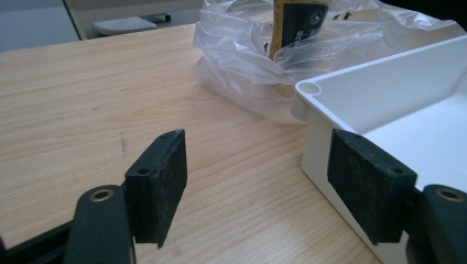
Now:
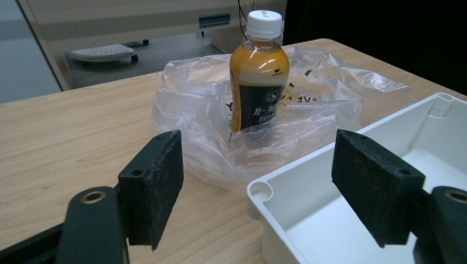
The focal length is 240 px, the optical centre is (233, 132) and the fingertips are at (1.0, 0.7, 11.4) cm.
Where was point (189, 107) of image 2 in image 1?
[232, 30]
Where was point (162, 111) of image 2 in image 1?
[206, 31]
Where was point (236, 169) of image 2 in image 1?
[283, 72]
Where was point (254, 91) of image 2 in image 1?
[299, 10]
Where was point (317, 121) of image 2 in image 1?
[364, 36]
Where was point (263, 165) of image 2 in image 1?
[310, 71]
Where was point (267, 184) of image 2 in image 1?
[314, 84]
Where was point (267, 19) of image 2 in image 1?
out of view
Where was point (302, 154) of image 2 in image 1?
[348, 65]
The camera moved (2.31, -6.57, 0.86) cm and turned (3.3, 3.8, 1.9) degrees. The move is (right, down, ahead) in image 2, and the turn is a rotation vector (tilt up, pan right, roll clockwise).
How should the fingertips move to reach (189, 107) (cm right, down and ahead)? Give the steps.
Same point in image 1: (232, 30)
Lens distortion: small
With the camera's turn undone = (232, 30) rotated by (-3.3, -3.8, -1.9) degrees = (213, 46)
Shift in y = 46 - 107 = -61 px
Pixels from centre = 46 - 132 = -86 px
Depth = (focal length × move down - pixels from centre × move ahead) / shift = (240 × (-6.57) - (-86) × 0.86) / (-61) = (-1576.8 - (-73.96)) / (-61) = -1502.84 / (-61) = 24.6 cm
Right of the camera = (x - centre x) × depth / focal length = (189 - 233) × 24.6 / 240 = -4.5 cm
Down from the camera = (y - centre y) × depth / focal length = (107 - 132) × 24.6 / 240 = -2.6 cm
From the fingertips = (right, down, depth) - fingertips = (-4.5, -2.6, 24.6) - (1.0, 0.7, 11.4) = (-5.5, -3.3, 13.2) cm
Between the fingers? no
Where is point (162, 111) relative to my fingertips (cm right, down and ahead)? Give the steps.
Same point in image 1: (206, 31)
Lens distortion: small
With the camera's turn undone = (206, 31) rotated by (-3.3, -3.8, -1.9) degrees = (187, 47)
Shift in y = 47 - 111 = -64 px
Pixels from centre = 47 - 132 = -85 px
Depth = (focal length × move down - pixels from centre × move ahead) / shift = (240 × (-6.57) - (-85) × 0.86) / (-64) = (-1576.8 - (-73.1)) / (-64) = -1503.7 / (-64) = 23.5 cm
Right of the camera = (x - centre x) × depth / focal length = (162 - 233) × 23.5 / 240 = -7.0 cm
Down from the camera = (y - centre y) × depth / focal length = (111 - 132) × 23.5 / 240 = -2.1 cm
From the fingertips = (right, down, depth) - fingertips = (-7.0, -2.1, 23.5) - (1.0, 0.7, 11.4) = (-8.0, -2.8, 12.1) cm
Between the fingers? no
